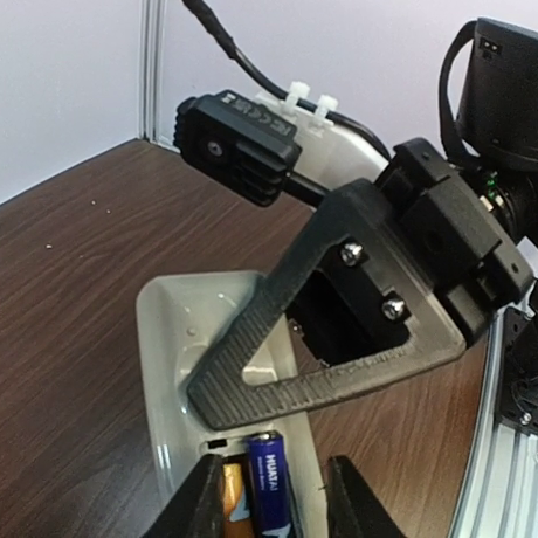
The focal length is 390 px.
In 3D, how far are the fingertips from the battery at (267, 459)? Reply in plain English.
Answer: Measured at the fingertips, my distance to the battery at (267, 459) is 0.2 inches.
